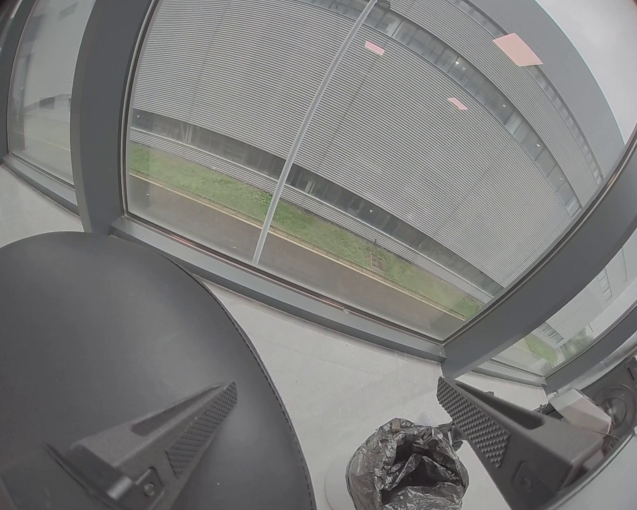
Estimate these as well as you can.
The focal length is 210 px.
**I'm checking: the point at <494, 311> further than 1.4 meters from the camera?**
no

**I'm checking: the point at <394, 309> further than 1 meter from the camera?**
no

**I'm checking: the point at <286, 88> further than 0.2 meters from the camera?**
yes

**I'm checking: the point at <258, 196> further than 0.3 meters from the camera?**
yes

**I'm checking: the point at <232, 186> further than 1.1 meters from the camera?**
no

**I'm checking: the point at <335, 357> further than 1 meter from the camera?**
no

